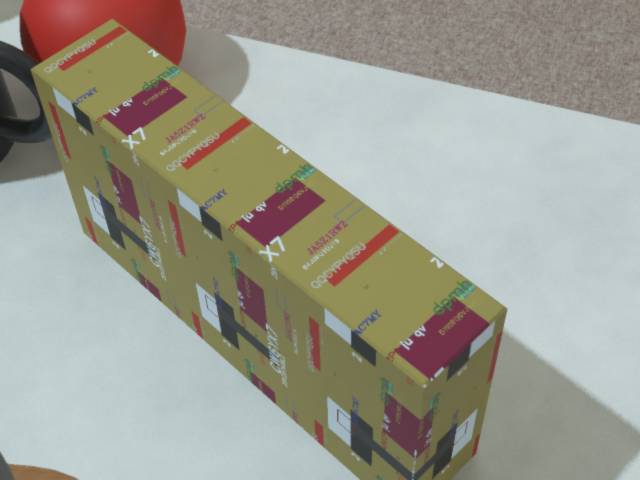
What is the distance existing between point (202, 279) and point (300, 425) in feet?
0.208

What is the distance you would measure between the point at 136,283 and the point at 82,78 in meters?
0.093

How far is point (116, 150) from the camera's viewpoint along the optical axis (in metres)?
0.341

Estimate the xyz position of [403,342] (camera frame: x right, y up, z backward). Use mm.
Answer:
(23, -28, -286)

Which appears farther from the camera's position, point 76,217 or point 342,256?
point 76,217

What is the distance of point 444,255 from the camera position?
416mm

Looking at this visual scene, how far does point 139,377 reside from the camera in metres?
0.386

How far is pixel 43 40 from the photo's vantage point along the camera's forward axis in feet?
1.396

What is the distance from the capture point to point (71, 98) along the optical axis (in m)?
0.345

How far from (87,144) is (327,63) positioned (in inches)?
6.22

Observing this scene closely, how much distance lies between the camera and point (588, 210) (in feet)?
1.406

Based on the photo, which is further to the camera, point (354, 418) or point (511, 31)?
point (511, 31)

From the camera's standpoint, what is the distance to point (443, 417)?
30.8 centimetres

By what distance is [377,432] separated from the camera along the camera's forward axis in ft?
1.052

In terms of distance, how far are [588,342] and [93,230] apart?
19.4cm

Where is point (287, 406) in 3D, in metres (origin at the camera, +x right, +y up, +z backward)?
(-0.011, -0.058, -0.368)

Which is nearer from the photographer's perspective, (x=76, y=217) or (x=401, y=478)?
(x=401, y=478)
